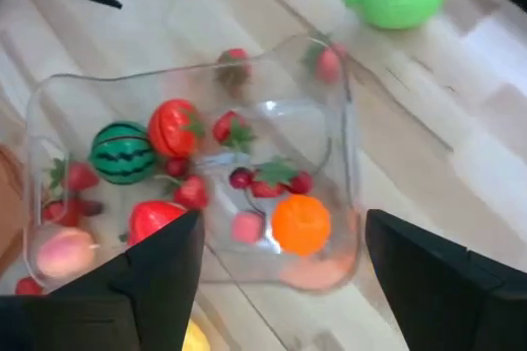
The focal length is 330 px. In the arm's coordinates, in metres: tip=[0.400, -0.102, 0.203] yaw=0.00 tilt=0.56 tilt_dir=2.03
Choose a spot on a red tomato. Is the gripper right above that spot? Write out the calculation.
Red tomato: pixel (175, 123)
Where the gripper would land: (334, 216)
Offset right in the image ≈ -0.133 m
Offset up in the image ≈ 0.083 m
Image right, in the arm's axes = (cos(yaw), sin(yaw)) = (cos(0.00), sin(0.00)) = (1.000, 0.000)
Image up, in the arm's axes = (-sin(yaw), cos(yaw)) = (0.000, 1.000)
Move = offset right × image right + offset up × image up = -0.133 × (1.000, 0.000) + 0.083 × (0.000, 1.000) = (-0.133, 0.083) m
Goal = tip + move = (0.400, -0.102) + (-0.133, 0.083) = (0.267, -0.019) m
Distance to move = √((-0.133)² + 0.083²) = 0.157 m
Lined up (within 0.02 m)? 0.157 ≥ 0.02, so no
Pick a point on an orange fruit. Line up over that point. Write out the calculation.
Orange fruit: pixel (301, 223)
Where the gripper would land: (334, 216)
Offset right in the image ≈ -0.025 m
Offset up in the image ≈ -0.005 m
Image right, in the arm's axes = (cos(yaw), sin(yaw)) = (cos(0.00), sin(0.00)) = (1.000, 0.000)
Image up, in the arm's axes = (-sin(yaw), cos(yaw)) = (0.000, 1.000)
Move = offset right × image right + offset up × image up = -0.025 × (1.000, 0.000) + (-0.005) × (0.000, 1.000) = (-0.025, -0.005) m
Goal = tip + move = (0.400, -0.102) + (-0.025, -0.005) = (0.375, -0.107) m
Distance to move = √((-0.025)² + (-0.005)²) = 0.025 m
Lined up before moving (within 0.02 m)? 0.025 ≥ 0.02, so no
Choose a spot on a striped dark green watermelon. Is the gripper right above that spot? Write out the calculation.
Striped dark green watermelon: pixel (123, 157)
Where the gripper would land: (334, 216)
Offset right in the image ≈ -0.181 m
Offset up in the image ≈ 0.053 m
Image right, in the arm's axes = (cos(yaw), sin(yaw)) = (cos(0.00), sin(0.00)) = (1.000, 0.000)
Image up, in the arm's axes = (-sin(yaw), cos(yaw)) = (0.000, 1.000)
Move = offset right × image right + offset up × image up = -0.181 × (1.000, 0.000) + 0.053 × (0.000, 1.000) = (-0.181, 0.053) m
Goal = tip + move = (0.400, -0.102) + (-0.181, 0.053) = (0.219, -0.049) m
Distance to move = √((-0.181)² + 0.053²) = 0.189 m
Lined up (within 0.02 m)? 0.189 ≥ 0.02, so no
